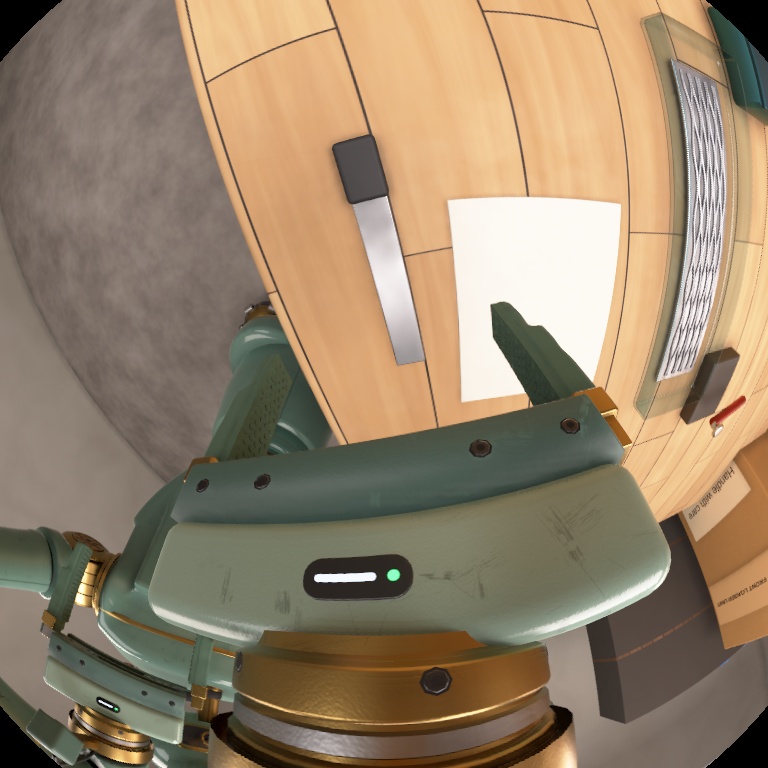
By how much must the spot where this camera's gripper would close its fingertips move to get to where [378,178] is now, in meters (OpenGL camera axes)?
(-0.004, 0.138, -0.045)

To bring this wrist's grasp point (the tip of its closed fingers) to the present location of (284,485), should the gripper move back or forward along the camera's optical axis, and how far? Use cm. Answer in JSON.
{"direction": "back", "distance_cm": 8.8}

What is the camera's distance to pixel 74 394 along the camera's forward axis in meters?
1.229

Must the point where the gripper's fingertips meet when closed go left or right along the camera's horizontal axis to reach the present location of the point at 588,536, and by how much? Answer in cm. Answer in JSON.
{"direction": "right", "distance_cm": 3.3}

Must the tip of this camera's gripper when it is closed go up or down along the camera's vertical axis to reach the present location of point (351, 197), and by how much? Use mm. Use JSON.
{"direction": "up", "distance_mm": 126}

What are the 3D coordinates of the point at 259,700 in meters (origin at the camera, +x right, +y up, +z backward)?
(-0.017, -0.044, -0.022)

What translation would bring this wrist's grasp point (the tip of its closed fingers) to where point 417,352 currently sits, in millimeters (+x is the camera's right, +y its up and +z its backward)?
(34, 11, -150)

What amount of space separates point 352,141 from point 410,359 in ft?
0.695

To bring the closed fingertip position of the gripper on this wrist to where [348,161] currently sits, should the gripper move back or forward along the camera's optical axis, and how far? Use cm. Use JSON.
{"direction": "forward", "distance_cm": 3.6}

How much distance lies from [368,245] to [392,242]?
0.067 ft

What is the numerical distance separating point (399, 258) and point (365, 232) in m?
0.037

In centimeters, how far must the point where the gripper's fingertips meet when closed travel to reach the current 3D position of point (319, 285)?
14.3

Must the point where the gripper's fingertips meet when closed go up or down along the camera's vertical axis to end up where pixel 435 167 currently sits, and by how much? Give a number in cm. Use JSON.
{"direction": "up", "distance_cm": 15.2}

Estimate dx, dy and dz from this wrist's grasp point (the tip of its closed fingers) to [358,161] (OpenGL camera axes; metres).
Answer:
(-0.020, 0.150, -0.036)

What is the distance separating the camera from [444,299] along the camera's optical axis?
10.59 inches

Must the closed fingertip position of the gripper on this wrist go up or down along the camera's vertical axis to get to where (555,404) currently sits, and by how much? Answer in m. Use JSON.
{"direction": "down", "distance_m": 0.025}

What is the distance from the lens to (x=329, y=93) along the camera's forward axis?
15.5cm

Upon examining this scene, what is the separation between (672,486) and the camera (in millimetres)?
550

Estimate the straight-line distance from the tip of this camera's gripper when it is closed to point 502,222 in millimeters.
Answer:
169

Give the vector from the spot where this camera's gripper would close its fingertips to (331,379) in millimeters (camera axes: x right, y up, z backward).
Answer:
(-58, -15, -176)
